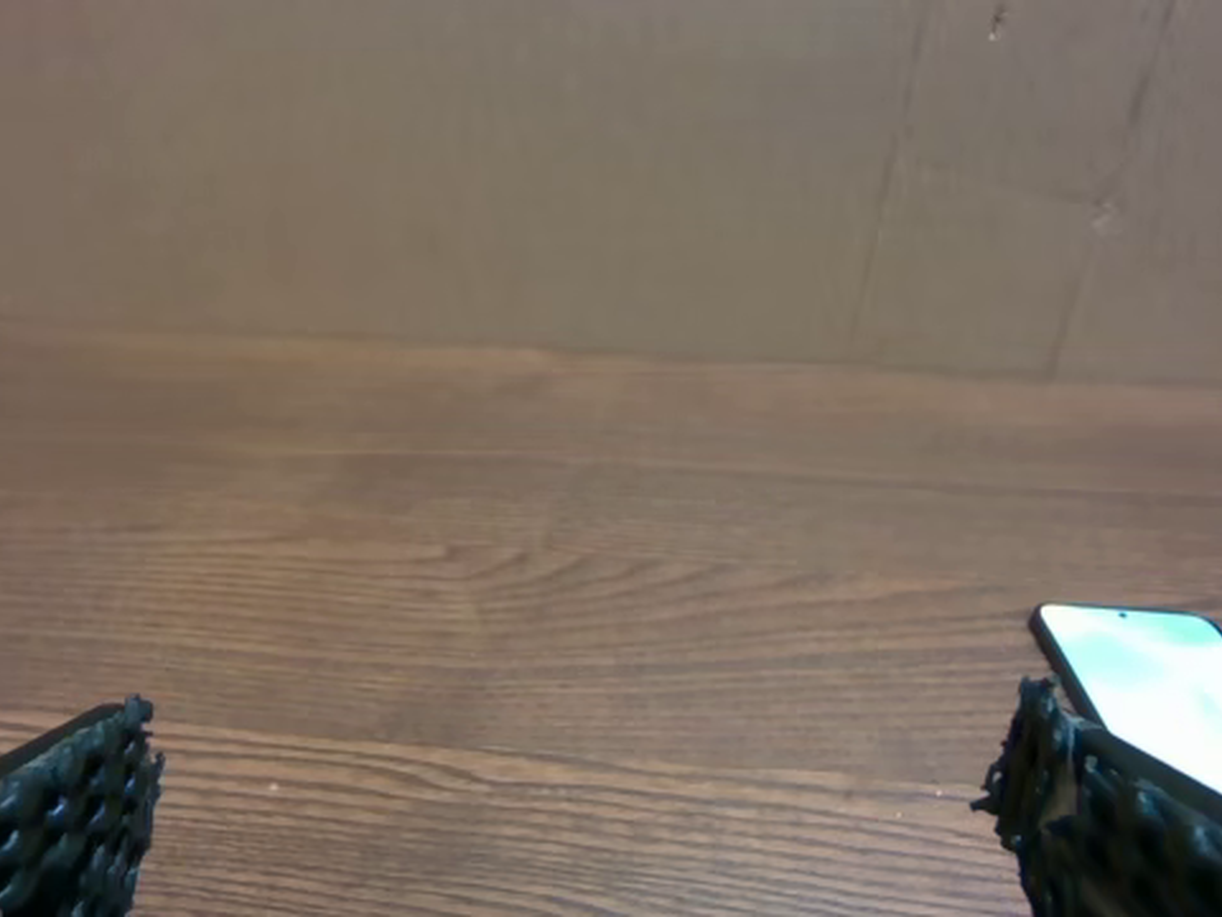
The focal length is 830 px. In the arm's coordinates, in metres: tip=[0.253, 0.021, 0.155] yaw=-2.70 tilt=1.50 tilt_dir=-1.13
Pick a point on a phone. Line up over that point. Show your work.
Phone: at (1159, 678)
Where the gripper would land: below the picture
Offset right in the picture ≈ 0.248 m
Offset up in the picture ≈ 0.175 m
Picture right, in the arm's axes = (cos(yaw), sin(yaw)) = (cos(-2.70), sin(-2.70)) = (-0.904, -0.427)
Picture up, in the arm's axes = (-sin(yaw), cos(yaw)) = (0.427, -0.904)
Move = offset right × picture right + offset up × picture up = 0.248 × (-0.904, -0.427) + 0.175 × (0.427, -0.904) = (-0.149, -0.264) m
Goal = tip + move = (0.253, 0.021) + (-0.149, -0.264) = (0.104, -0.243) m
Distance to move = √((-0.149)² + (-0.264)²) = 0.303 m
Already lined up (within 0.02 m)? 0.303 ≥ 0.02, so no
